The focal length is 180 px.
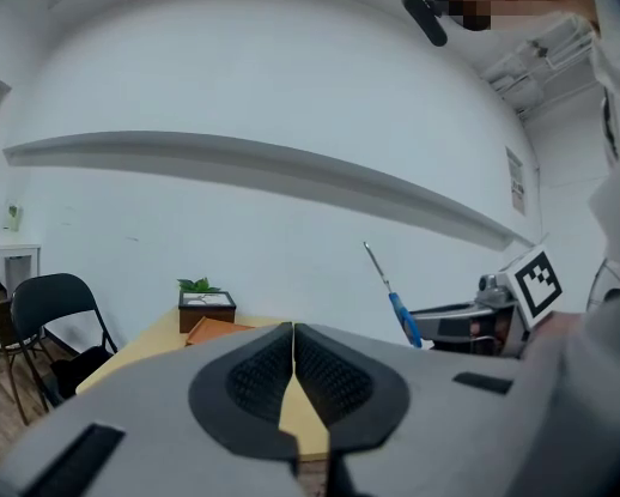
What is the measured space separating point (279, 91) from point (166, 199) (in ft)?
2.444

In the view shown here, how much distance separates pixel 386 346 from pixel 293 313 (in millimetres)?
863

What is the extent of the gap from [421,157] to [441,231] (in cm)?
53.1

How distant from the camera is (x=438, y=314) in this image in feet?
0.627

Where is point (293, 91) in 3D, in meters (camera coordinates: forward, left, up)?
(0.646, 0.060, 0.708)

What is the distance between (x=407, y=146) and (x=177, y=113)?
1.109m

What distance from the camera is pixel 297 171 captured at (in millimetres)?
841

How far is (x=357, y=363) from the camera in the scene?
6.6cm

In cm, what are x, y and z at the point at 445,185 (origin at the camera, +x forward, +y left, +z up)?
(86.0, -76.8, 34.0)

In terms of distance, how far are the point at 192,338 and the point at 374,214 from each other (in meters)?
0.965

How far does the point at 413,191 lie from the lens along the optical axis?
906mm

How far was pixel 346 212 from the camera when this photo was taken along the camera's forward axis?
35.92 inches

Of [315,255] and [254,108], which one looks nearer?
[254,108]

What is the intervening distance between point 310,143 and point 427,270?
1025mm

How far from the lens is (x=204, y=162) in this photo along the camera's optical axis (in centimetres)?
73.6

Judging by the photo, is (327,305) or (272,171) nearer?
(272,171)

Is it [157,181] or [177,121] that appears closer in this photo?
[177,121]

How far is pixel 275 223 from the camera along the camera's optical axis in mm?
837

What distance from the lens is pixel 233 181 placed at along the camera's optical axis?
77.8cm

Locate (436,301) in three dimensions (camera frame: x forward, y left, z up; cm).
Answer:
(111.1, -86.9, -37.0)

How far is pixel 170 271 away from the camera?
2.426 ft
